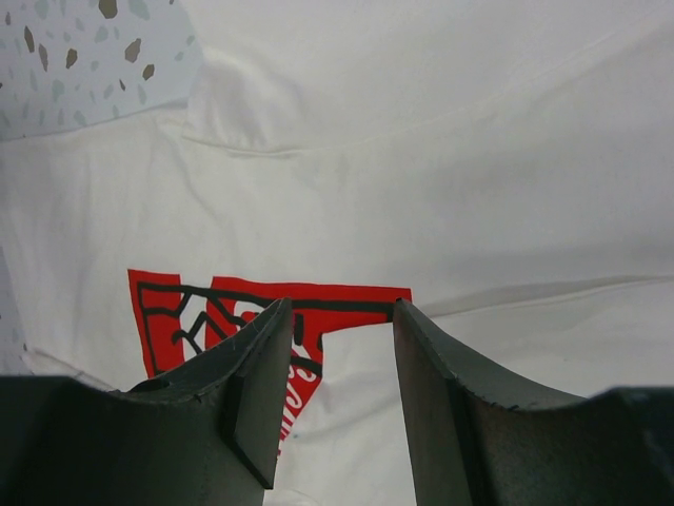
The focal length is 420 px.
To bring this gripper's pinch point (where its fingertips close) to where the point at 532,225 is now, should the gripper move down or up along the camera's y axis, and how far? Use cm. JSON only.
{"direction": "up", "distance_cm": 3.4}

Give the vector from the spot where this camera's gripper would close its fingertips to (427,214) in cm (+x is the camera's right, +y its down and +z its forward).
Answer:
(4.3, -4.1, 6.1)

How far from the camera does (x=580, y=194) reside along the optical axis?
175 millimetres

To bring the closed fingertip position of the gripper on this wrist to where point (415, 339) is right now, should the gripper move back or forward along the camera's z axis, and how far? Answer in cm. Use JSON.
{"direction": "back", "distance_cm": 4.6}

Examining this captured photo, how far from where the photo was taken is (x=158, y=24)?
27.1cm

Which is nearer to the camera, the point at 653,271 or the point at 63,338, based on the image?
the point at 653,271

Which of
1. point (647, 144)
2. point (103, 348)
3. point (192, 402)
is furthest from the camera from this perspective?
point (103, 348)

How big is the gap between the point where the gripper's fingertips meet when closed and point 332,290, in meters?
0.100

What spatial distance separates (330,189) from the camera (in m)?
0.235

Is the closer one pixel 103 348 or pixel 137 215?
pixel 137 215

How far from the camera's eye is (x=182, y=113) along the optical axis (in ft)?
0.913

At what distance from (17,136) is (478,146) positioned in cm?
42.8

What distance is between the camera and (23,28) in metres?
0.346

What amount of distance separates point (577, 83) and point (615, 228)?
62 millimetres

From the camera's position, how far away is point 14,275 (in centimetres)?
45.7

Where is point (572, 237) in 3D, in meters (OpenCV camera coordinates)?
(0.100, -0.010, 0.181)

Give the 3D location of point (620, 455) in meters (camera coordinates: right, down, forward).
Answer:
(0.022, 0.016, 0.033)

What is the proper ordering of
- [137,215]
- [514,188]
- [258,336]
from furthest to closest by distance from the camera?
[137,215], [514,188], [258,336]

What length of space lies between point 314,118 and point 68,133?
0.249 m

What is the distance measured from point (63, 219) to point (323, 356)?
292 mm

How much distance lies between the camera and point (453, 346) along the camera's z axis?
99mm

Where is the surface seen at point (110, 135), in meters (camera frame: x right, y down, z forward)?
(-0.184, -0.097, 0.321)

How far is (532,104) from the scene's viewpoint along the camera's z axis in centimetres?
17.7

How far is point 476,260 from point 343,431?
146 millimetres

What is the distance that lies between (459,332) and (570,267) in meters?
0.062

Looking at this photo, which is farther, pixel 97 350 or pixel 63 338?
pixel 63 338

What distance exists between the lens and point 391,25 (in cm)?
19.9
